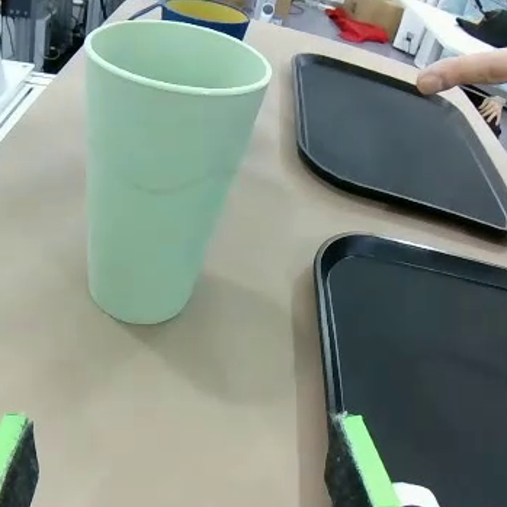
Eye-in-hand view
- Suppose a robot must pull the mint-green tumbler, not push it, so it ends up further off-centre in the image. Which side of the mint-green tumbler should the gripper hold, right or left?
- left
- With sorted(objs, key=lambda o: -o.x), would the black tray near <465, 365> appear before or after a detection at the image's centre column?
- before
- In a vertically flipped version of this photo, is the black tray near <465, 365> on the left or right?
- right
